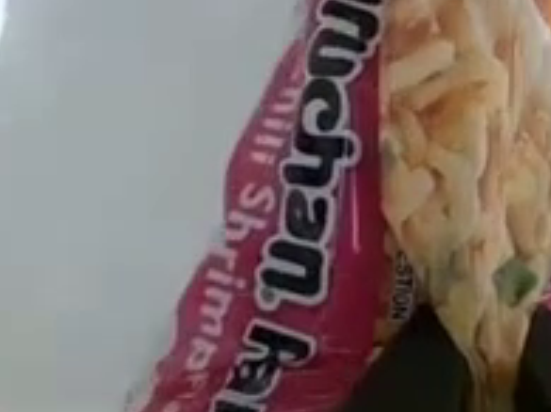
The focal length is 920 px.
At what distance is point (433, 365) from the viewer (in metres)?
0.09

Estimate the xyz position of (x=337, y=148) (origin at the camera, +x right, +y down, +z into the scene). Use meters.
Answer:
(0.006, -0.006, 0.090)

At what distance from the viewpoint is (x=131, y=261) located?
215 mm

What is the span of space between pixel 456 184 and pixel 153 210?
0.14 meters

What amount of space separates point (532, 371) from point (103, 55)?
14.1cm

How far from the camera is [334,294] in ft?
0.29

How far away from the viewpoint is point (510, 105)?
88mm

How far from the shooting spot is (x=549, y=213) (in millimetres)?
89

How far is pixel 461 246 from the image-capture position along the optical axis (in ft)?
0.28

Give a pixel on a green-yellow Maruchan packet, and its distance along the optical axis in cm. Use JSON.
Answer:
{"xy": [501, 103], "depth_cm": 8.8}

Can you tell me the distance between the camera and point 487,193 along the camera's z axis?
0.283ft

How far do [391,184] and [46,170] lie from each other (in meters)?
0.13

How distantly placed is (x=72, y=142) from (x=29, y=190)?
13 millimetres

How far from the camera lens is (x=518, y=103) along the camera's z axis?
89 millimetres

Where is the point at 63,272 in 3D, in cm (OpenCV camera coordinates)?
(-4.5, 1.5, 20.9)
